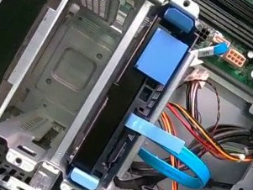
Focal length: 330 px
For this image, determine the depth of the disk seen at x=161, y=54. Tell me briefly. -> Depth: 189 millimeters.
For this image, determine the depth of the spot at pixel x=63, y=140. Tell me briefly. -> Depth: 189 millimeters.
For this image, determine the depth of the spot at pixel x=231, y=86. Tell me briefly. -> Depth: 348 millimeters.
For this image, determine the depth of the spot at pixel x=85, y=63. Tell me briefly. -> Depth: 339 millimeters.
